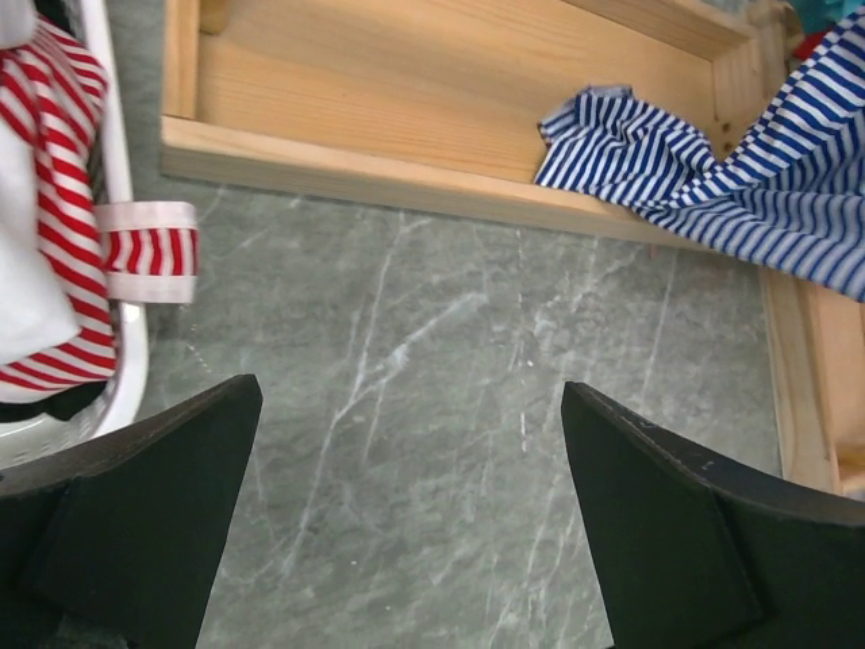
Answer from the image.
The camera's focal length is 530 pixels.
What left-right shift would put the TCP in line with the striped fabric at pixel (779, 206)? 24.1 cm to the right
What is the distance between the camera and the white fabric at pixel (37, 317)? 17.2 cm
Where does the white fabric at pixel (37, 317) sit, left or right, with respect to the gripper? Left
